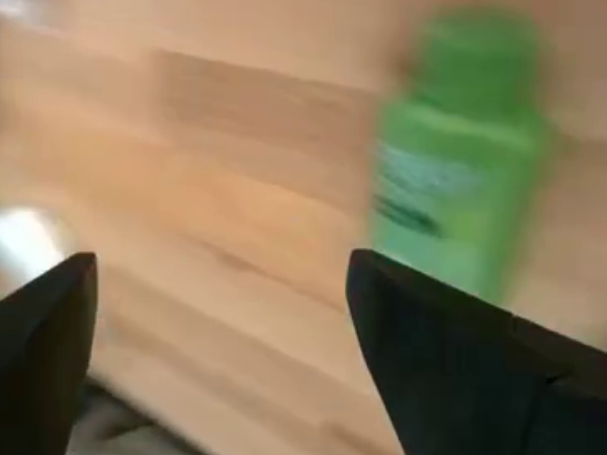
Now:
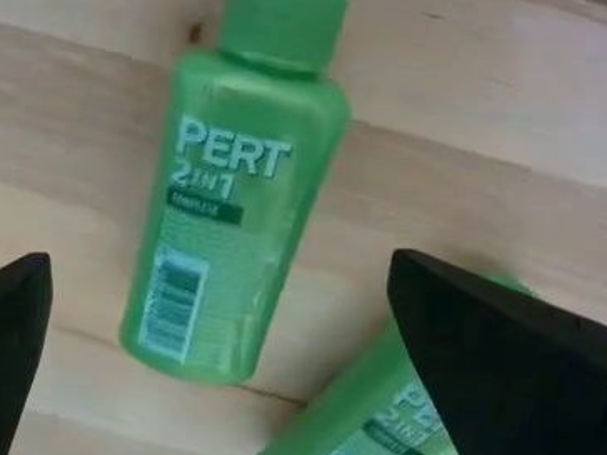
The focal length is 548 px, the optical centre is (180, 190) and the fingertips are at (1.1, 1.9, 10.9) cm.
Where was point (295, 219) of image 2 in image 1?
[497, 231]
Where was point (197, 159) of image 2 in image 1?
[400, 180]
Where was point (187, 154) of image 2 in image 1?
[392, 176]
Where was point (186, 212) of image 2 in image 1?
[394, 220]
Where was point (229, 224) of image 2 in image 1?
[428, 232]
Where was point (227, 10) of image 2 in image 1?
[427, 59]
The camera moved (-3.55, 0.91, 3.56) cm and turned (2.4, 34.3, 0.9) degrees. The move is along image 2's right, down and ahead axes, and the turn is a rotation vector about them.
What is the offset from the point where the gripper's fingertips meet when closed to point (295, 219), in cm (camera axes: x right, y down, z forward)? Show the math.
In image 1: (497, 231)
Lens distortion: small
Corrected for the turn = (497, 231) rotated by (-2.4, -34.3, -0.9) degrees = (140, 246)
Parallax in x = 140 - 295 = -155 px
Pixels from centre = 140 - 180 = -40 px
Depth = (focal length * move right - pixels from centre * move ahead) / parallax = (548 * (-3.55) - (-40) * 3.56) / (-155) = (-1945.4 - (-142.4)) / (-155) = -1803 / (-155) = 11.6 cm
Right of the camera = (x - centre x) * depth / focal length = (295 - 180) * 11.6 / 548 = 2.4 cm
Down from the camera = (y - centre y) * depth / focal length = (219 - 190) * 11.6 / 548 = 0.6 cm
Offset = (right, down, depth) - fingertips = (2.4, 0.6, 11.6) - (1.1, 1.9, 10.9) = (1.3, -1.3, 0.7) cm
Between the fingers? maybe
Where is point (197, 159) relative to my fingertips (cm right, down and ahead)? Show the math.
In image 1: (400, 180)
Lens distortion: small
Corrected for the turn = (400, 180) rotated by (-2.4, -34.3, -0.9) degrees = (59, 203)
Parallax in x = 59 - 197 = -138 px
Pixels from centre = 59 - 180 = -121 px
Depth = (focal length * move right - pixels from centre * move ahead) / parallax = (548 * (-3.55) - (-121) * 3.56) / (-138) = (-1945.4 - (-430.76)) / (-138) = -1514.64 / (-138) = 11.0 cm
Right of the camera = (x - centre x) * depth / focal length = (197 - 180) * 11.0 / 548 = 0.3 cm
Down from the camera = (y - centre y) * depth / focal length = (159 - 190) * 11.0 / 548 = -0.6 cm
Offset = (right, down, depth) - fingertips = (0.3, -0.6, 11.0) - (1.1, 1.9, 10.9) = (-0.8, -2.5, 0.1) cm
Between the fingers? no
